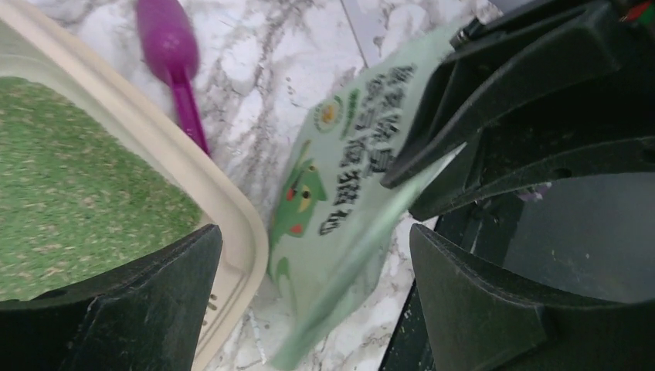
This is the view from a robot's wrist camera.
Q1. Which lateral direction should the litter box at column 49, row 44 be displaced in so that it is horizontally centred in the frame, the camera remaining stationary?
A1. Right

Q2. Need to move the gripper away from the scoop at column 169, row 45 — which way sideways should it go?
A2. Right

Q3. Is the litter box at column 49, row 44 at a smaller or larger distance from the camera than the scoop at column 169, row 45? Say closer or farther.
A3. Closer

